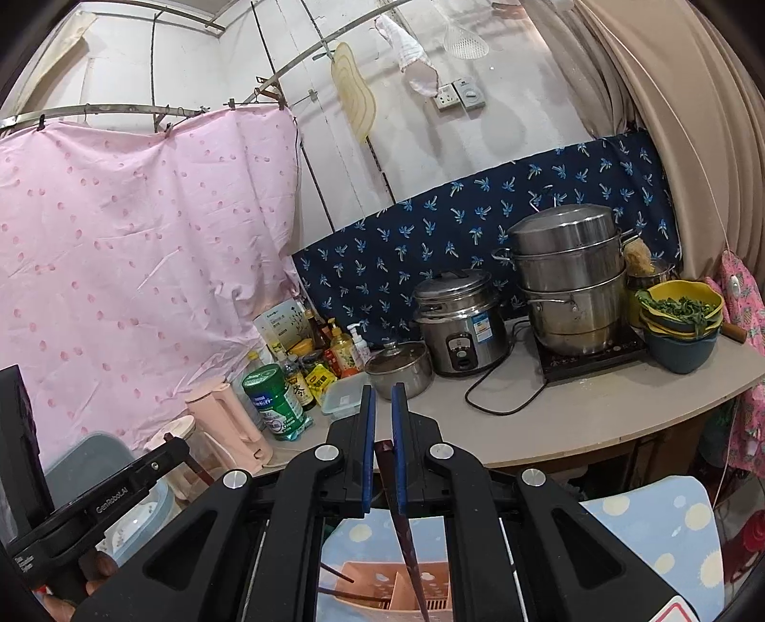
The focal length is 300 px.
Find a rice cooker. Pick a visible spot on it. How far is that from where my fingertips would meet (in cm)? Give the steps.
Where the fingertips would meet: pixel (387, 403), depth ≈ 12.9 cm
Rice cooker: pixel (458, 318), depth ≈ 74.2 cm
Forward = object depth - fingertip depth = 74.2 - 12.9 = 61.3 cm
Right of the fingertips ≈ 18.6 cm
Down from the fingertips ≈ -4.5 cm
Straight-line distance = sqrt(forward^2 + right^2 + down^2) = sqrt(61.3^2 + 18.6^2 + (-4.5)^2) = 64.2 cm
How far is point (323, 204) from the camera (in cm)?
116.3
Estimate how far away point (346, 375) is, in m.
0.995
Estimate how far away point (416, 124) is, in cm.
92.5
